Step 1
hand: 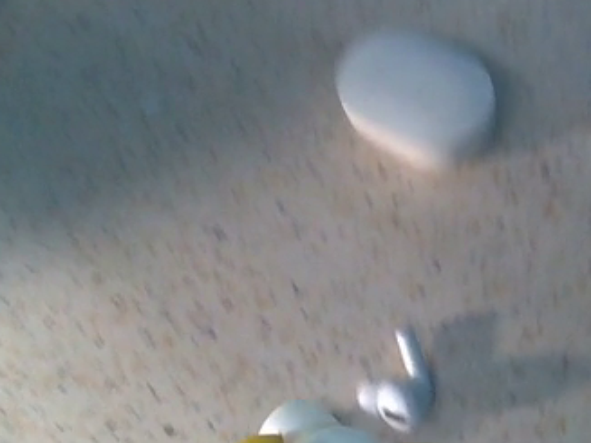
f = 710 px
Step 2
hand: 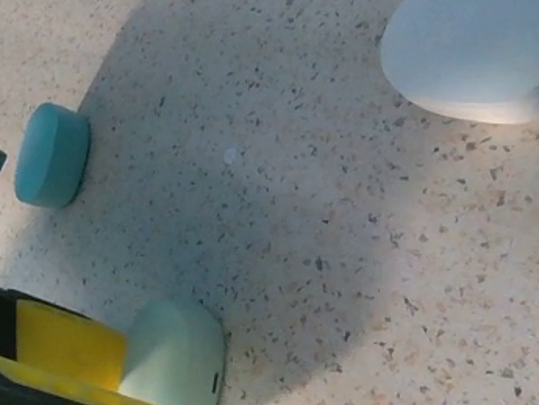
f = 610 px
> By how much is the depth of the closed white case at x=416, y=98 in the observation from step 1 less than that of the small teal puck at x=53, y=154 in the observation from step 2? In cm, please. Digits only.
8.7
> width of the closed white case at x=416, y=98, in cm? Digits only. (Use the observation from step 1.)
4.5
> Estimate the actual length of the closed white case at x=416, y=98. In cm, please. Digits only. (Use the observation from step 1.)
6.3
